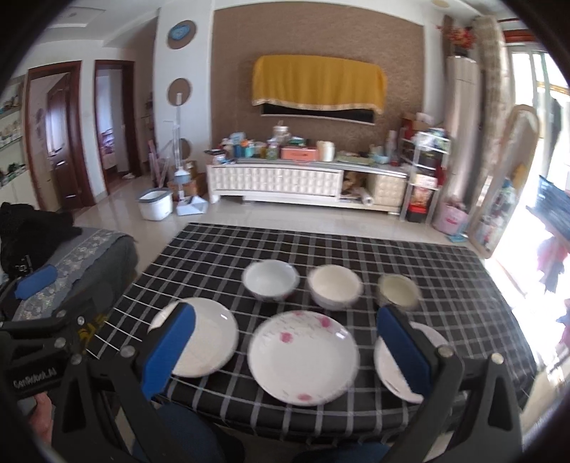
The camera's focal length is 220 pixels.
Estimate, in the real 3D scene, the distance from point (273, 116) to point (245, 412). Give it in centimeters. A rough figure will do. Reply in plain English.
The distance of point (273, 116) from point (245, 412) is about 211 cm.
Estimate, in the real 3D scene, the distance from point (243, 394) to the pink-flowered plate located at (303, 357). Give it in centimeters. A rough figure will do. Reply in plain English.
The distance of point (243, 394) from the pink-flowered plate located at (303, 357) is about 13 cm.
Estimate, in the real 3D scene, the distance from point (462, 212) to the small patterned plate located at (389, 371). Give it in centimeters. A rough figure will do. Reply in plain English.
The distance of point (462, 212) from the small patterned plate located at (389, 371) is about 186 cm.
